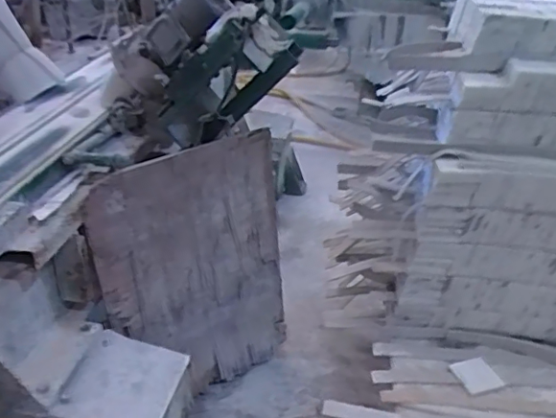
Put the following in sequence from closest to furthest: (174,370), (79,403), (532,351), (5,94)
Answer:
1. (79,403)
2. (174,370)
3. (532,351)
4. (5,94)

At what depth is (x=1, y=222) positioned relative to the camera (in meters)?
1.121

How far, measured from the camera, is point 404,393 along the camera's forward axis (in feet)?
4.654

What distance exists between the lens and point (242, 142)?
154.7 cm

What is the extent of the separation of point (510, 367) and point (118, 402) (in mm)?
1000

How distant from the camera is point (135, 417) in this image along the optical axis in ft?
3.999

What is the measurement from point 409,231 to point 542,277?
14.19 inches

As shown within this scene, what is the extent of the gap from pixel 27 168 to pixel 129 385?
55.5cm

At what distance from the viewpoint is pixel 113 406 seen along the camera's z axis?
1.237 m

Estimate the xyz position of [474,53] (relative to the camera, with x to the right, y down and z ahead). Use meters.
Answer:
(0.498, -0.394, 1.428)

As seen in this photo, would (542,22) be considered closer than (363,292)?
Yes

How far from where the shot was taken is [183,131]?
59.12 inches

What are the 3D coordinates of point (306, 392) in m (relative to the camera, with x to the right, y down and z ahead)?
(0.088, 0.570, 1.753)

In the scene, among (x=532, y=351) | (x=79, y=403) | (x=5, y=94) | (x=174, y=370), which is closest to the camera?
(x=79, y=403)

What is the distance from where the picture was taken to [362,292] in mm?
1790

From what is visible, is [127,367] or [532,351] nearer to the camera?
[127,367]

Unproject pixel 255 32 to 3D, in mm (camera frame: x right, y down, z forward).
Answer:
(-56, -438, 1398)

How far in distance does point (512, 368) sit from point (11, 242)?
1.259m

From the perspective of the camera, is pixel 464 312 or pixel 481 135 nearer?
pixel 481 135

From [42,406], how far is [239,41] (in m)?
0.939

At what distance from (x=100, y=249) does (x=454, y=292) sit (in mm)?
935

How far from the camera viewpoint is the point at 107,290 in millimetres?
1425

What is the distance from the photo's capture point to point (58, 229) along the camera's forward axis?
1250mm
